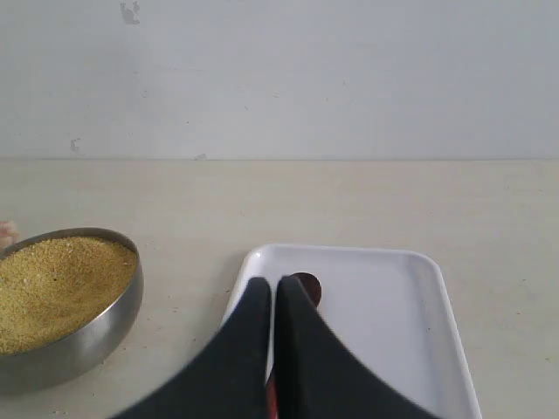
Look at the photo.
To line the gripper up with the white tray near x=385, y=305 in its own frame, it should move 10.3cm to the right and 16.8cm down.
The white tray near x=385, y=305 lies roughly 30.8cm from the fingertips.
